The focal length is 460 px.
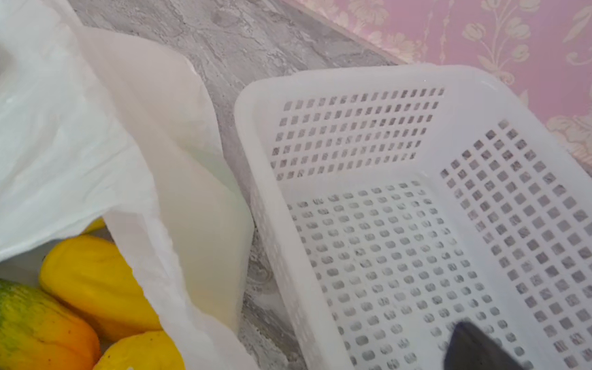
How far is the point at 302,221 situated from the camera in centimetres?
41.1

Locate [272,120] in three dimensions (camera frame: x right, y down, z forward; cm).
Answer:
(-1.8, -4.6, 34.0)

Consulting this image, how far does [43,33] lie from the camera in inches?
4.50

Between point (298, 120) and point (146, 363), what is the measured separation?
0.188m

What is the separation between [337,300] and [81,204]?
290 millimetres

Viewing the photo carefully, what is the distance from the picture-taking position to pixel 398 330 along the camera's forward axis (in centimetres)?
39.9

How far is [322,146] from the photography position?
393 mm

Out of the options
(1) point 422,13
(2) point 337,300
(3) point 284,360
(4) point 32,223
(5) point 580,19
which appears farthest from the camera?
(1) point 422,13

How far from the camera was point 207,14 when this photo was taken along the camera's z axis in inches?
20.14

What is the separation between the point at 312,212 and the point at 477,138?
0.165 meters

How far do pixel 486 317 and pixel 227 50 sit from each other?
0.330 m

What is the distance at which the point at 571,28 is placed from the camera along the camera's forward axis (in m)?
0.526

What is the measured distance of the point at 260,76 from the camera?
19.27 inches

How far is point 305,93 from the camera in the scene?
13.62 inches

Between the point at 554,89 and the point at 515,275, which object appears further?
the point at 554,89

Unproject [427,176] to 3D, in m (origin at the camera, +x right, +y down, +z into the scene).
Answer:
(0.126, -0.013, 0.494)

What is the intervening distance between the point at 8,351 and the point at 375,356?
0.248 m

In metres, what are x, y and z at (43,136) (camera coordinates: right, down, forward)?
(-0.069, -0.012, 0.116)

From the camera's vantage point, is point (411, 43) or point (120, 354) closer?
point (120, 354)

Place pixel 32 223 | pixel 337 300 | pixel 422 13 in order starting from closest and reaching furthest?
pixel 32 223 → pixel 337 300 → pixel 422 13

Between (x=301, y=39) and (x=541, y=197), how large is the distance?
0.925 ft

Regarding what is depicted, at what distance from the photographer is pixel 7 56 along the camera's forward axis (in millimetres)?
112

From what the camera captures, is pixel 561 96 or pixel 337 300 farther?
pixel 561 96
